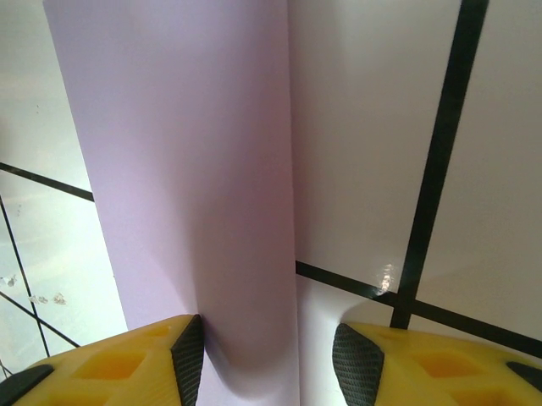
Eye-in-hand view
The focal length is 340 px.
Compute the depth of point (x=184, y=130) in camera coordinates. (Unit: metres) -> 0.079 metres.
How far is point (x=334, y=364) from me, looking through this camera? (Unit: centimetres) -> 8.3 centimetres.
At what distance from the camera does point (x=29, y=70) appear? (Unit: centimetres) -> 10.4 centimetres.
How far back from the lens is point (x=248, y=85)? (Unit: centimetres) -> 6.7 centimetres.
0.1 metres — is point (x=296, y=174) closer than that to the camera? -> Yep.
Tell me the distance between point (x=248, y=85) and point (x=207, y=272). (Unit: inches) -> 2.0 inches.
